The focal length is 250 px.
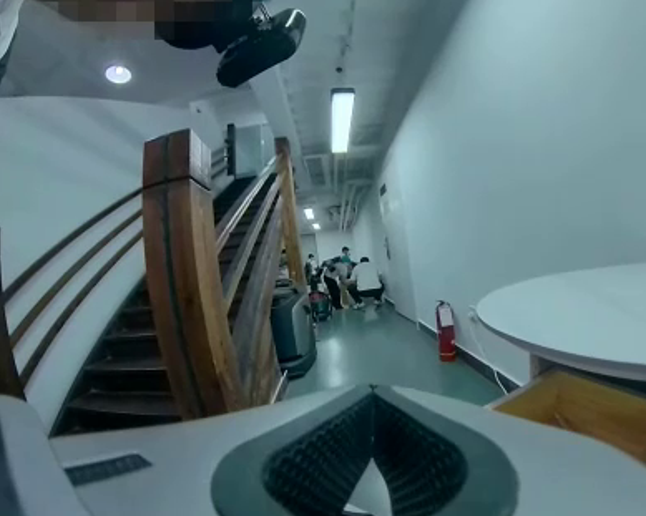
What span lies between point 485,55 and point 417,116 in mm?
1014

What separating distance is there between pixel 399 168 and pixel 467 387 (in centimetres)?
222.6

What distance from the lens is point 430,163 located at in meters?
1.771

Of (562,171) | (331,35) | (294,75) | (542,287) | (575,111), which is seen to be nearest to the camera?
(542,287)

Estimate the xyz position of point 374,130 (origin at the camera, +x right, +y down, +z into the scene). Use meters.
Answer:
(0.638, -1.746, 3.161)

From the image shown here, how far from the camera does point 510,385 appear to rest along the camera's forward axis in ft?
3.334

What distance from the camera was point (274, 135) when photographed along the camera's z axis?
278.0cm

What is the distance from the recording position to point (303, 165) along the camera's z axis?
146.66 inches

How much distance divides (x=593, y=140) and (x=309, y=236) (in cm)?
568.2

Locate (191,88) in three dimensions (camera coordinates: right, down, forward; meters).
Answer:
(-2.888, -3.484, 4.653)

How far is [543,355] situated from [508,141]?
1113 mm

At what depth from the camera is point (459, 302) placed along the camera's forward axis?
1.621 m

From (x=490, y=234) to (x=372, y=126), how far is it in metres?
2.531

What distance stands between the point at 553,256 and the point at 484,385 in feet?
3.206

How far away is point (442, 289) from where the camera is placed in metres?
1.905

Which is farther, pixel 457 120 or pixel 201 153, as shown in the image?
pixel 457 120

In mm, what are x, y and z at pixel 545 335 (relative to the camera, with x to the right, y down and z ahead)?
(244, 88, 202)

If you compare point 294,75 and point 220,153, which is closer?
point 294,75

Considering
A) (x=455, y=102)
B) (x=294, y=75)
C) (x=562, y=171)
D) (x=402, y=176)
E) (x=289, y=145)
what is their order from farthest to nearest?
(x=289, y=145)
(x=402, y=176)
(x=294, y=75)
(x=455, y=102)
(x=562, y=171)

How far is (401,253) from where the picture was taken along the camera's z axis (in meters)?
2.962

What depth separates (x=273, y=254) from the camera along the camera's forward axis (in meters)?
2.156

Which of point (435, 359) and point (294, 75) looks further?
point (294, 75)

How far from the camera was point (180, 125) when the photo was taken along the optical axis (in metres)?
3.373
